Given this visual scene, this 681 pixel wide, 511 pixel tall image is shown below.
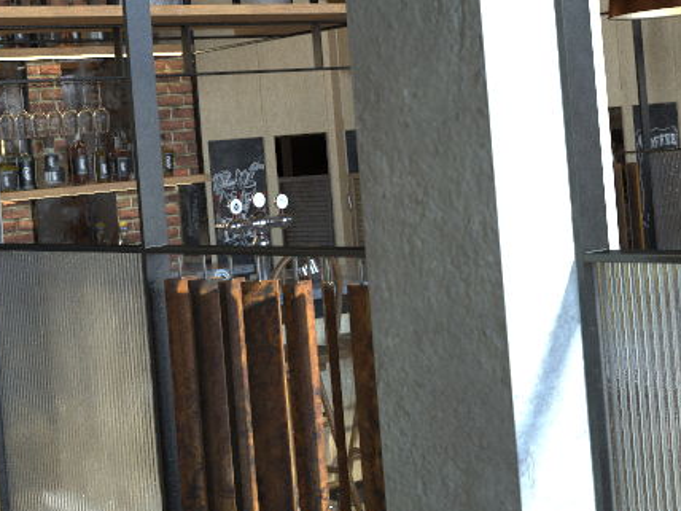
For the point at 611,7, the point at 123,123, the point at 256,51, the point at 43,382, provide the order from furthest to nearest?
the point at 256,51 > the point at 123,123 > the point at 611,7 > the point at 43,382

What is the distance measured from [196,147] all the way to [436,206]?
236 inches

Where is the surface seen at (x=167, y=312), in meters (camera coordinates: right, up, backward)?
(-0.29, -0.10, -2.39)

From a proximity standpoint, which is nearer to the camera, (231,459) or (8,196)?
(231,459)

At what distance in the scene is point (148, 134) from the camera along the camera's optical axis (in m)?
2.43

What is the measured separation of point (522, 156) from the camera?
168 centimetres

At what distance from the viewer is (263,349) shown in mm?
2246

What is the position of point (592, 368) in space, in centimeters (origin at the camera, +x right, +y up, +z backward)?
(30, -13, -174)

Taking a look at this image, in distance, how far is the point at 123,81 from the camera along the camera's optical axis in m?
7.30

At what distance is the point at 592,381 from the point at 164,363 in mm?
939

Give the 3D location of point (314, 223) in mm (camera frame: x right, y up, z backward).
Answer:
(-156, 186, -8199)

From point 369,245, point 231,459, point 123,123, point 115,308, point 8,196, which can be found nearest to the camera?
point 369,245

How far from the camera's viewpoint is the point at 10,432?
2909 mm

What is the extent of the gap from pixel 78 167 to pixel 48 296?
4.37 meters

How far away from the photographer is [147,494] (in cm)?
253

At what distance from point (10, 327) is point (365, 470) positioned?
106 centimetres

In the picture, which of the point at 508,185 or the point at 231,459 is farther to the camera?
the point at 231,459

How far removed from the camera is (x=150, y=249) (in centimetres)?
242

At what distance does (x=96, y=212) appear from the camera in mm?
7206

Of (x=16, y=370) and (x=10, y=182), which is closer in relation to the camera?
(x=16, y=370)

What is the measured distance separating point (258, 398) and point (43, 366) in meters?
0.69

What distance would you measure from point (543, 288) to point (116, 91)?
229 inches

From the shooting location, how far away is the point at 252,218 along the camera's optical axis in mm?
6072
